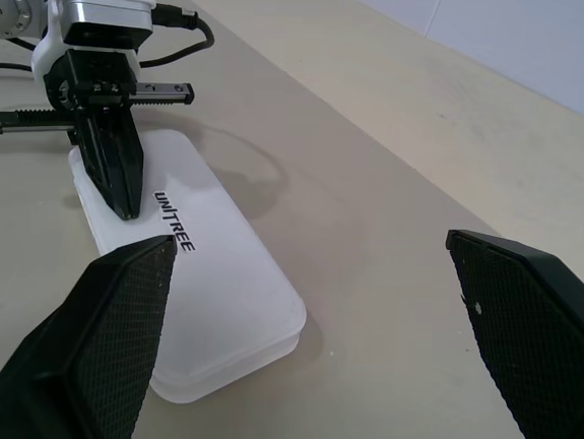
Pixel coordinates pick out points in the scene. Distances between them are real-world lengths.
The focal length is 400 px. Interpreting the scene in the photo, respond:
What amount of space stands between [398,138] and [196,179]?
240mm

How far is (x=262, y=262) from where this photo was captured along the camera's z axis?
0.789 ft

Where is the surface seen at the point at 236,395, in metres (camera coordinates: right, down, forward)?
(-0.028, 0.087, 0.197)

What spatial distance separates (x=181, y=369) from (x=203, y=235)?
0.275 feet

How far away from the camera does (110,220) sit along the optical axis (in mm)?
238

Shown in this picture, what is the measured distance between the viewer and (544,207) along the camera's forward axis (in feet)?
1.27

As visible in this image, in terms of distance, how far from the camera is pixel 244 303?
0.22 m

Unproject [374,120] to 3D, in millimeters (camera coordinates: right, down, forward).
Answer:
(90, -109, 444)

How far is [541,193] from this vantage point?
15.87 inches

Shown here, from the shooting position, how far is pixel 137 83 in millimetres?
280

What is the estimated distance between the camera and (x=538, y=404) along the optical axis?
0.226ft

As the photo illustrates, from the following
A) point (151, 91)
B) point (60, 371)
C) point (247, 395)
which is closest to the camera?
point (60, 371)

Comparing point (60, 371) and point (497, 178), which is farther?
point (497, 178)

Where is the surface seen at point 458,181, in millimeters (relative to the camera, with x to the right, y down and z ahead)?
(160, -37, 389)

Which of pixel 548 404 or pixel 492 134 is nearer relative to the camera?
pixel 548 404

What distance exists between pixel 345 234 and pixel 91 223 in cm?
17.0

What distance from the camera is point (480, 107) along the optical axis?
1.732 feet

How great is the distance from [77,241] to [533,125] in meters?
0.54

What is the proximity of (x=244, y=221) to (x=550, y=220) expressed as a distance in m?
0.29

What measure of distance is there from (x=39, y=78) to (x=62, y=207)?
0.09m

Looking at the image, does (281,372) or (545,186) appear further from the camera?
(545,186)

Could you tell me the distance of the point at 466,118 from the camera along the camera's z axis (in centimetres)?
49.4

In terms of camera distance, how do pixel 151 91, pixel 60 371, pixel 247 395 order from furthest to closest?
pixel 151 91
pixel 247 395
pixel 60 371
